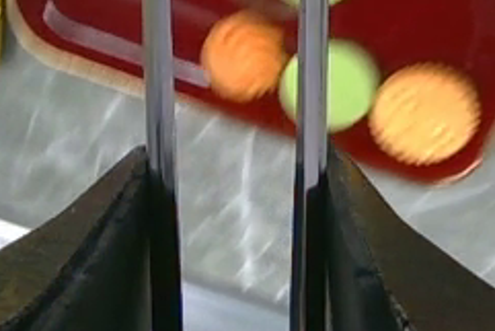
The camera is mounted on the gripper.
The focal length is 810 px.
The orange swirl cookie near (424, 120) would end up on which side, right or left, if the picture were turned through 360°?
(A) right (B) left
Answer: A
Between saying the orange swirl cookie is on the photo's right and saying it is on the photo's left, which is accurate, the second or the first?
(A) the second (B) the first
Answer: B
